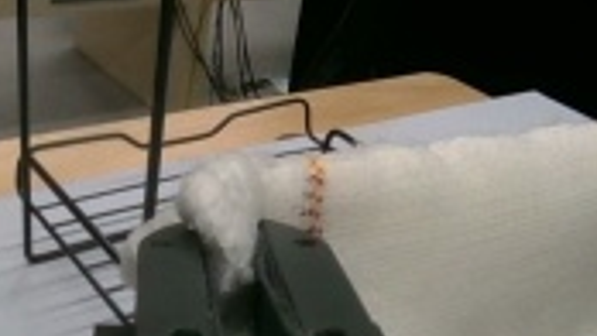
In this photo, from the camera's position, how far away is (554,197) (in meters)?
0.136

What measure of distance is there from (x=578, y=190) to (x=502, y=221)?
17 millimetres

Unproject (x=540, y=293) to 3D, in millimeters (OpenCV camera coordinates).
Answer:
(40, 22, 136)

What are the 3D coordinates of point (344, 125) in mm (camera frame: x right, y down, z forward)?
(33, -33, 620)

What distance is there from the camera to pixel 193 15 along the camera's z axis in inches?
68.84

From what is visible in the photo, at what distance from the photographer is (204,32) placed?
1.780m

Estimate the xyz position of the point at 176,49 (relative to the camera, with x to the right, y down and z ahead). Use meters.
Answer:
(-0.293, -0.279, 1.779)

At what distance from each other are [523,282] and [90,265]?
277mm

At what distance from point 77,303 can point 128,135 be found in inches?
8.04

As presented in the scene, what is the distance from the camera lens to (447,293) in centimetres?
12.4

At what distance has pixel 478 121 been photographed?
650mm

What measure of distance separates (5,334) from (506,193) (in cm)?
25.3

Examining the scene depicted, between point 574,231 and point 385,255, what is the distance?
40mm

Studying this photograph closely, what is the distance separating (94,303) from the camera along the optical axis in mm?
344

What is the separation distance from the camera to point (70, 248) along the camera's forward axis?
371mm

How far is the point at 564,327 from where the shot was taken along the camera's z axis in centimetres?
14.1

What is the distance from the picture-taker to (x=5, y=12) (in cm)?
144.3

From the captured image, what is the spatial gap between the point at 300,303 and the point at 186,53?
1748 mm
